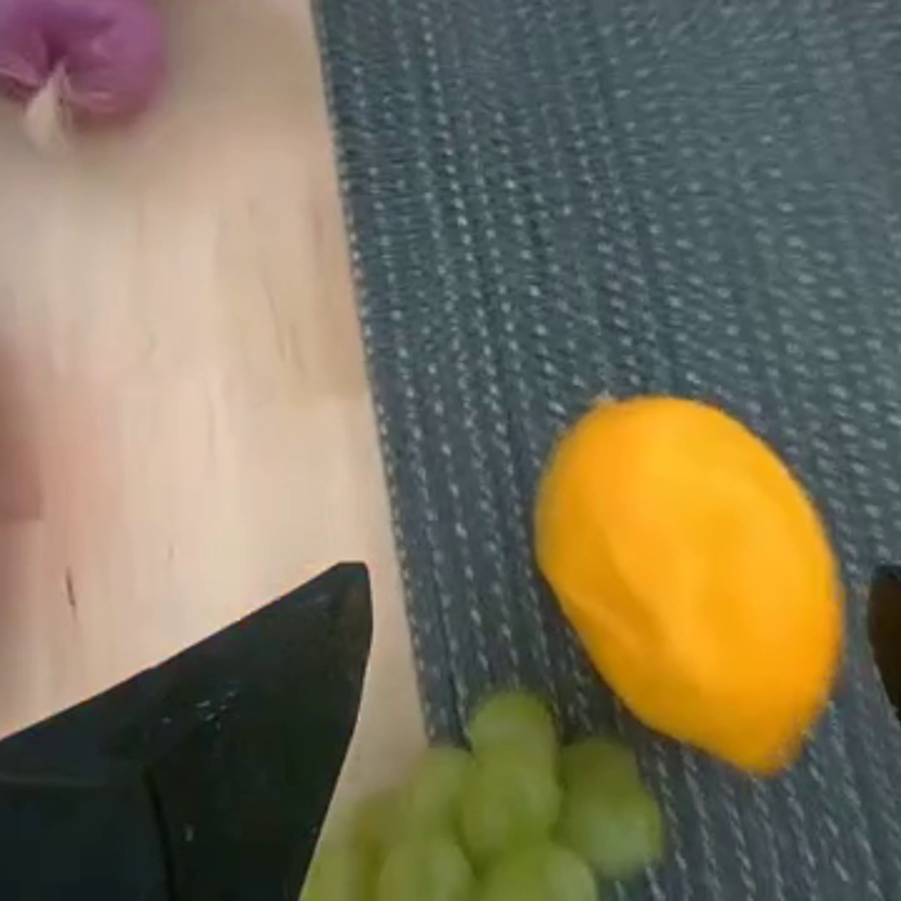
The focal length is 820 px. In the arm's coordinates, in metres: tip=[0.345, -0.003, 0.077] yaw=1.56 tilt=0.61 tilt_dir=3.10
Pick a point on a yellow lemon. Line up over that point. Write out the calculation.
Yellow lemon: at (687, 554)
Where the gripper would land: (610, 614)
Gap right in the picture: about 0.013 m
Gap up in the picture: about 0.010 m
Picture right, in the arm's axes = (cos(yaw), sin(yaw)) = (cos(1.56), sin(1.56)) = (0.011, 1.000)
Picture up, in the arm's axes = (-sin(yaw), cos(yaw)) = (-1.000, 0.011)
Move = gap right * picture right + gap up * picture up = 0.013 * (0.011, 1.000) + 0.010 * (-1.000, 0.011) = (-0.010, 0.013) m
Goal = tip + move = (0.345, -0.003) + (-0.010, 0.013) = (0.335, 0.010) m
Distance to move = sqrt((-0.010)^2 + 0.013^2) = 0.016 m
Lined up before the move (within 0.02 m)? 0.016 < 0.02, so yes
